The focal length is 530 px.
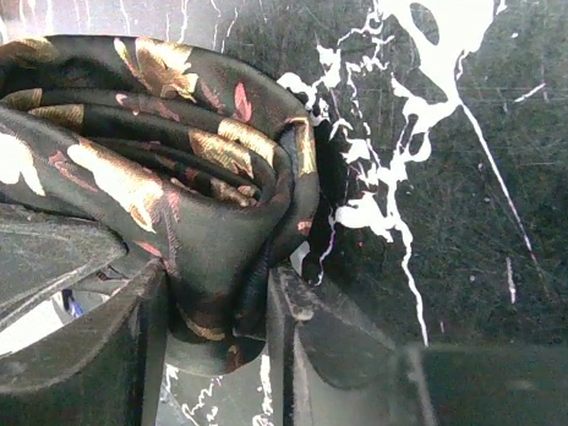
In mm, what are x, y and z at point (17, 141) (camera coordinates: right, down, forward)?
(-69, -18, 131)

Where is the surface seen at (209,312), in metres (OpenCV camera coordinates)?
(-0.019, 0.025, 0.135)

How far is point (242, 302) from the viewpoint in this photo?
138mm

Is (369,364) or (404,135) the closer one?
(369,364)

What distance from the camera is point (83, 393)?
0.203 ft

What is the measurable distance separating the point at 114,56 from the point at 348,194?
0.262 ft

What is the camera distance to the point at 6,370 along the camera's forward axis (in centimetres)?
7.0

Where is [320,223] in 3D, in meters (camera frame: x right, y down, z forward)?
(0.010, 0.003, 0.153)

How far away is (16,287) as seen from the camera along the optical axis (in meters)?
0.154

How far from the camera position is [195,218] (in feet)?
0.402

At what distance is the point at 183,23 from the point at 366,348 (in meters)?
0.133

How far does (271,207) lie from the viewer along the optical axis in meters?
0.124

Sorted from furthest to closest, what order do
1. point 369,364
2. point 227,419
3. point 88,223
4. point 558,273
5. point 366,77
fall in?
point 227,419, point 88,223, point 366,77, point 558,273, point 369,364

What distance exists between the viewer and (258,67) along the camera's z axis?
153 mm

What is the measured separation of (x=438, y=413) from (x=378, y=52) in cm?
10.0

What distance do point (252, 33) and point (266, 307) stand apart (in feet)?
0.252

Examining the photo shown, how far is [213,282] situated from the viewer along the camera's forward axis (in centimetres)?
13.0

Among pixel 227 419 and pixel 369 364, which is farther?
pixel 227 419

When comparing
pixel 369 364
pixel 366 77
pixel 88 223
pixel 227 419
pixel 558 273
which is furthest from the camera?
pixel 227 419

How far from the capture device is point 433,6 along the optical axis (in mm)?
106

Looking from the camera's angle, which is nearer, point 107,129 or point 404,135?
point 404,135

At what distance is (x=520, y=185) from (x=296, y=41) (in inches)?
2.63
